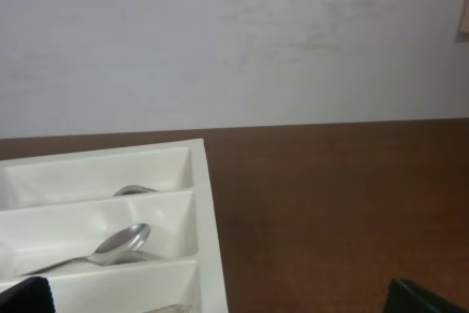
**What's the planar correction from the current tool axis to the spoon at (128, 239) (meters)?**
Left by 0.087 m and down by 0.137 m.

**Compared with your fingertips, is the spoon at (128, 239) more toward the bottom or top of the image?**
Top.

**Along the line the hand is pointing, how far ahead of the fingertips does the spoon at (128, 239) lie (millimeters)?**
211 mm.

